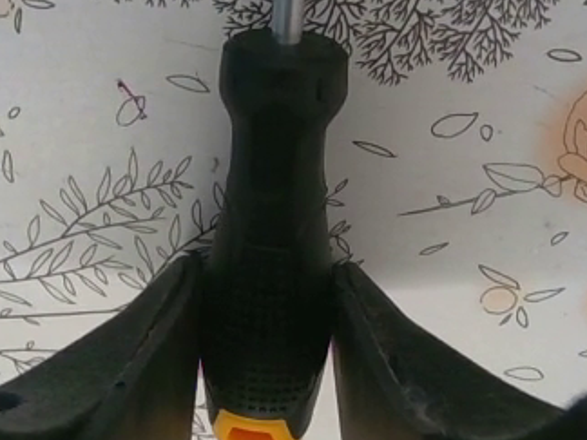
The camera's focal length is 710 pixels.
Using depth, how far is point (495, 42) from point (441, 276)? 5.1 cm.
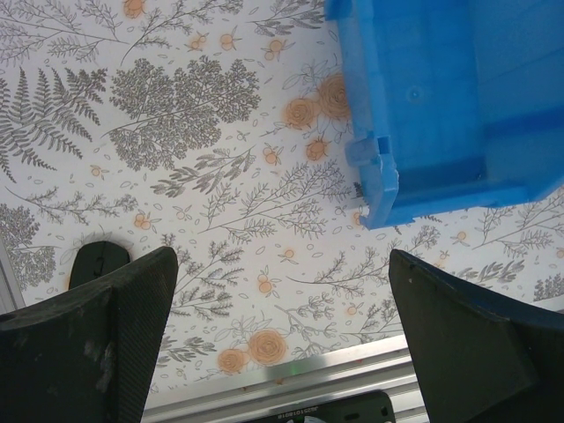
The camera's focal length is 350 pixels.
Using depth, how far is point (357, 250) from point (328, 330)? 9.0 cm.
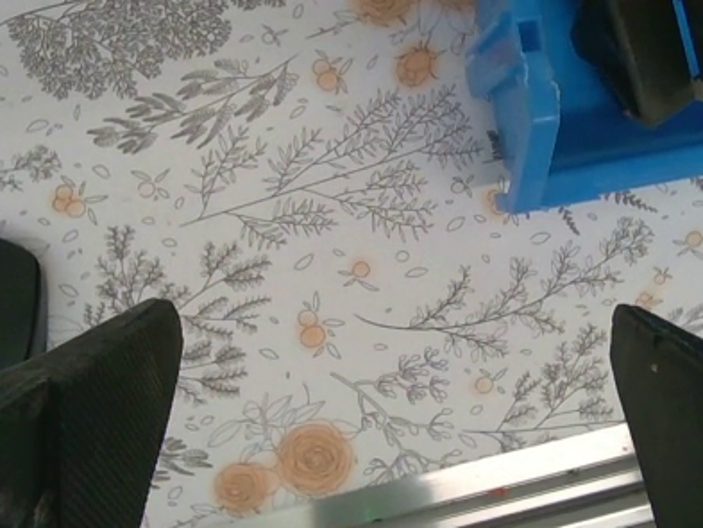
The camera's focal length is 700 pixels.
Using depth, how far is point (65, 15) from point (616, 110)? 28.5 cm.
